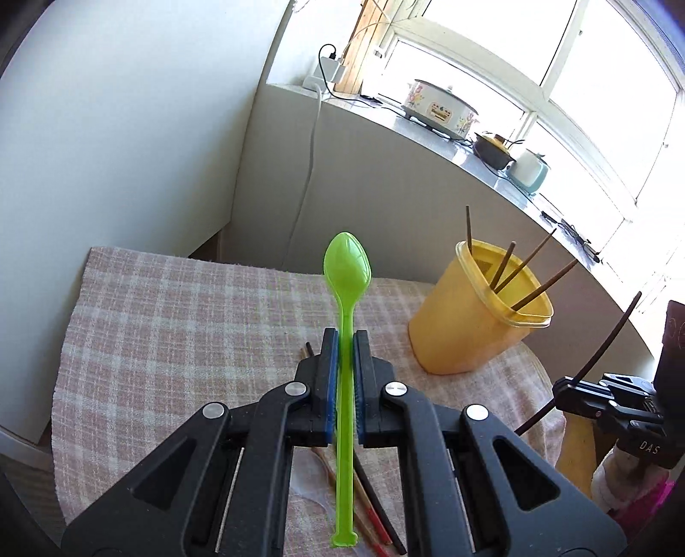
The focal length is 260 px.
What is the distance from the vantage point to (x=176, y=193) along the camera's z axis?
32.6cm

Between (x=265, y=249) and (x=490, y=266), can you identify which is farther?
(x=265, y=249)

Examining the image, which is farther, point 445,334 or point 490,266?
point 490,266

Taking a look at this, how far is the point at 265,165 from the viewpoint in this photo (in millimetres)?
455

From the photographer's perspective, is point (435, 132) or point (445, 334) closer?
point (445, 334)

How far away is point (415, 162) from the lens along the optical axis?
38.7 centimetres

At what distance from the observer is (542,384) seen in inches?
13.44

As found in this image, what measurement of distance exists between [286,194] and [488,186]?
0.363 metres

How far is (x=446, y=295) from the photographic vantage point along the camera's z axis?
267 mm

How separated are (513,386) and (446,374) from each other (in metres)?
0.141

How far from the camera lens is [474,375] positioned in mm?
319

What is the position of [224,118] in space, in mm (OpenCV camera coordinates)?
(-187, -241, 332)

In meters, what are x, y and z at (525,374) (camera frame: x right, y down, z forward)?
(0.307, 0.171, 0.346)

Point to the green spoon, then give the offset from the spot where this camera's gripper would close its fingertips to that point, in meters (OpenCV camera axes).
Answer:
(346, 274), offset (0.001, -0.034, 0.003)

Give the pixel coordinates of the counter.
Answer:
(171, 326)

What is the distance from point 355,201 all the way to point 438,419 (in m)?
0.424

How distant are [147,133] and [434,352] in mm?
425

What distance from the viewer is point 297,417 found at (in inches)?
2.66

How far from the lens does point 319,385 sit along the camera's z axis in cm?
7.9
